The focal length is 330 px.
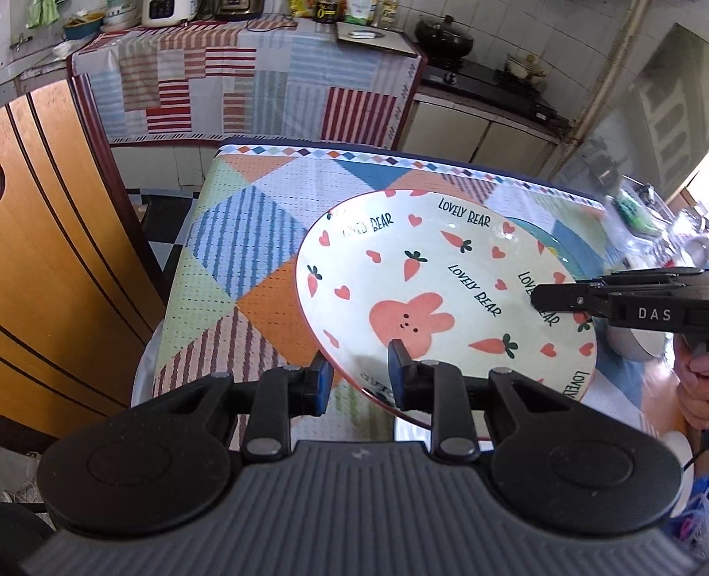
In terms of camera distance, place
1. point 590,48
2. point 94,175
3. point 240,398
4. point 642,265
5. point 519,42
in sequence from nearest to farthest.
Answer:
point 240,398, point 94,175, point 642,265, point 590,48, point 519,42

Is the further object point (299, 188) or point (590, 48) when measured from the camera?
point (590, 48)

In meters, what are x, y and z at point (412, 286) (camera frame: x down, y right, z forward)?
(0.007, 0.032, 0.197)

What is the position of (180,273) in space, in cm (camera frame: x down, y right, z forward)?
(-0.1, -18.5, 30.8)

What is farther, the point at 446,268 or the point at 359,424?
the point at 359,424

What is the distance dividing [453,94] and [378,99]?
30.8cm

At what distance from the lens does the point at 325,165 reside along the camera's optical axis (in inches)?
17.88

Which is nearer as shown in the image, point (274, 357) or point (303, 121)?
point (274, 357)

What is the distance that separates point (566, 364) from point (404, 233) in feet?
0.442

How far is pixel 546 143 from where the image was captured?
1.252 m

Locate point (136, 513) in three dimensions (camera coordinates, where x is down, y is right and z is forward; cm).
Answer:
(4.0, -3.7, 3.5)

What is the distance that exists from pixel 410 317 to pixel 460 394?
101mm

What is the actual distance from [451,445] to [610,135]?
4.158ft

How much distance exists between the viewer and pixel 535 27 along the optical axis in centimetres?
113.3

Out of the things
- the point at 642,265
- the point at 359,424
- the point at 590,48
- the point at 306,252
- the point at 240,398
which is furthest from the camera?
the point at 590,48

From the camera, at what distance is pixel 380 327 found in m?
0.171

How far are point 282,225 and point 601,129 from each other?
118.2 centimetres

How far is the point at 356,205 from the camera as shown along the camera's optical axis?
0.671 feet

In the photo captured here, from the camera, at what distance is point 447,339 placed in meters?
0.180

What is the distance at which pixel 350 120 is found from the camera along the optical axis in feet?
3.761

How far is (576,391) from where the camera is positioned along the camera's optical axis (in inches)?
5.82

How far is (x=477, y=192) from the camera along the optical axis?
495 millimetres

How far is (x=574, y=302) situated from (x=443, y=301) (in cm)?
8.7
